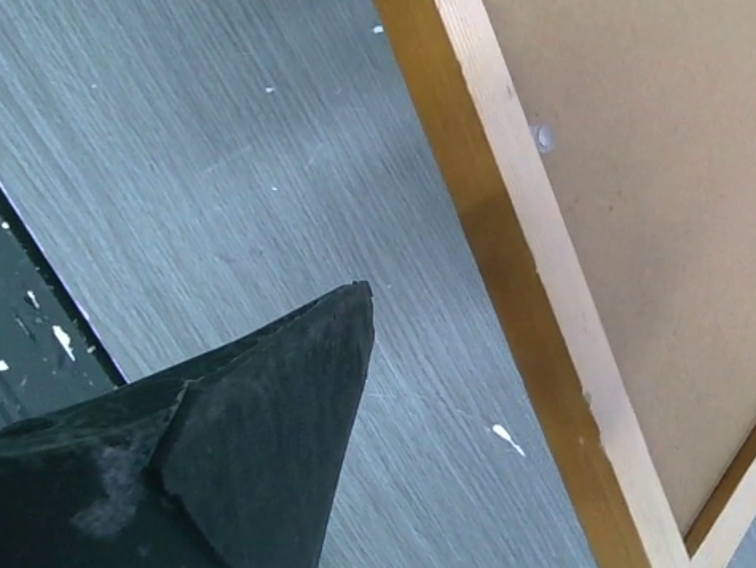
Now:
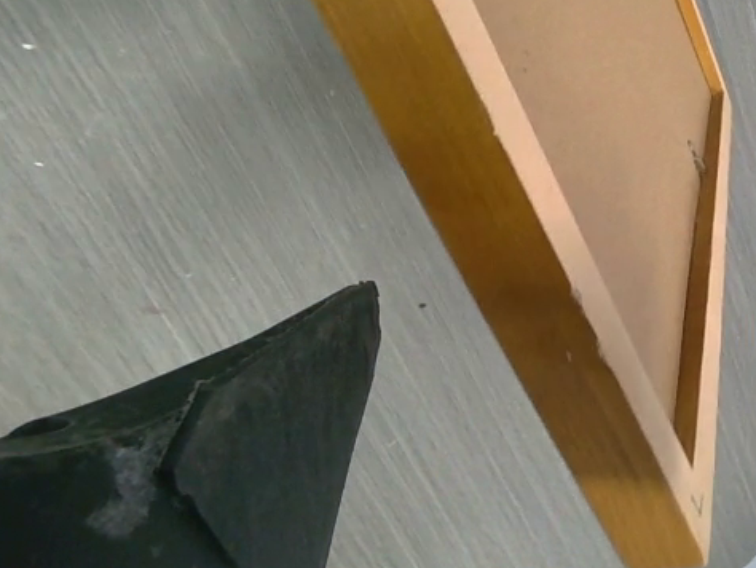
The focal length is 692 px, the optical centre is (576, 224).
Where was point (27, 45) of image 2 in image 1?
[269, 89]
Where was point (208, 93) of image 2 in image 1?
[406, 122]
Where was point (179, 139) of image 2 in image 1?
[382, 164]
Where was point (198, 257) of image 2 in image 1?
[397, 270]
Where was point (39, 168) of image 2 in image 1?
[274, 191]
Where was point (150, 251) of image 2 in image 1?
[358, 264]
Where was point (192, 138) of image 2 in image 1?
[393, 162]
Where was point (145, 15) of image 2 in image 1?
[357, 57]
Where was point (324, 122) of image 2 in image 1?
hidden
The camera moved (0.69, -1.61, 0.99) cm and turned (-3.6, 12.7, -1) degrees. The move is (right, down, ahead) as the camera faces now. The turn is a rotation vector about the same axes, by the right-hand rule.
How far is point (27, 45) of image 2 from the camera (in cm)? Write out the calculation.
In image 1: (269, 89)
Lens distortion: too large to triangulate
Estimated depth ≈ 28.9 cm
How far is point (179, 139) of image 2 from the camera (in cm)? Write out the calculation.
In image 1: (382, 164)
Lens distortion: small
With the camera's turn undone = (382, 164) rotated by (3.6, -12.7, 1) degrees = (202, 107)
Disparity in y = 107 - 139 = -32 px
Pixels from centre = 107 - 224 = -117 px
Depth = (focal length · move down - pixels from centre · move ahead) / disparity = (692 · (-1.61) - (-117) · 0.99) / (-32) = (-1114.12 - (-115.83)) / (-32) = -998.29 / (-32) = 31.2 cm
